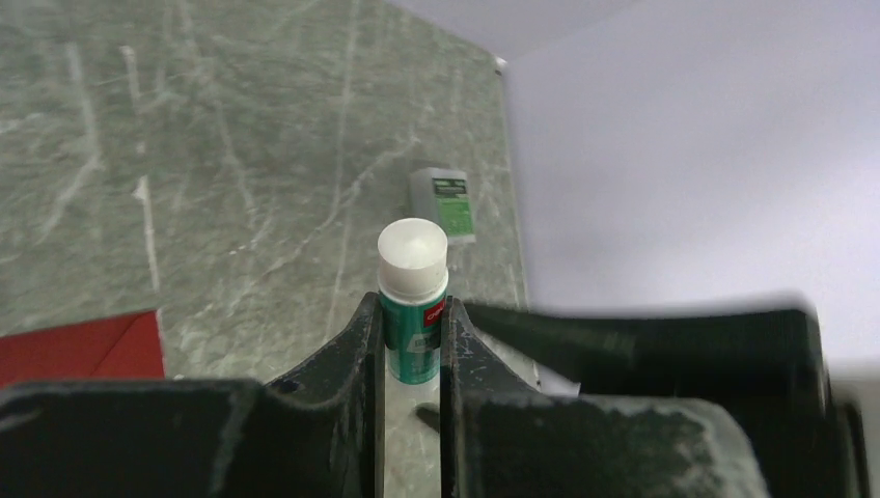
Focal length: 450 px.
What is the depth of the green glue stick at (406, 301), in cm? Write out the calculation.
True span ≈ 1.7 cm
Edges: (381, 301), (444, 301)
Apparent span = 444 − 381 = 63 px
Distance = focal length × true span / apparent span = 450 × 1.7 / 63 = 12.1 cm
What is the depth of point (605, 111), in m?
0.771
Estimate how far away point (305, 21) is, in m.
0.524
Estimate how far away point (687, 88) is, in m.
0.688
